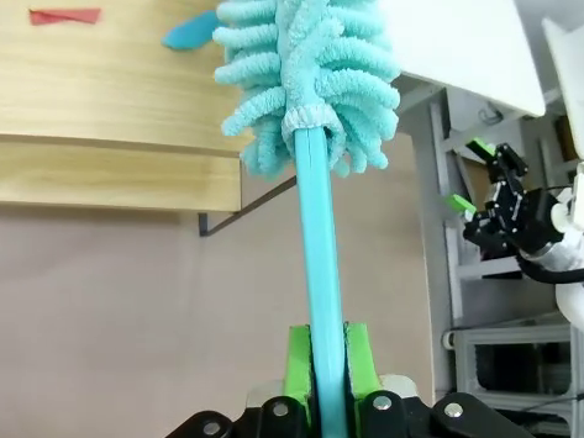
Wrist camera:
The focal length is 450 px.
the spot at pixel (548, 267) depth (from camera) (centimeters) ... 57.8
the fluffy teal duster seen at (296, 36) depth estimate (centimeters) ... 12.8
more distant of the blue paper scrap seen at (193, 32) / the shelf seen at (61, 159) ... shelf
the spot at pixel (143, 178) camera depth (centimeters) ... 43.8
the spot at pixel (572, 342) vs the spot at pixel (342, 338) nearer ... spot at pixel (342, 338)
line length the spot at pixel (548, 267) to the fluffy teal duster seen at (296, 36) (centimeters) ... 59.7
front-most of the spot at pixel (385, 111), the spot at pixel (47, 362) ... spot at pixel (385, 111)
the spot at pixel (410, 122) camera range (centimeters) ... 208.4
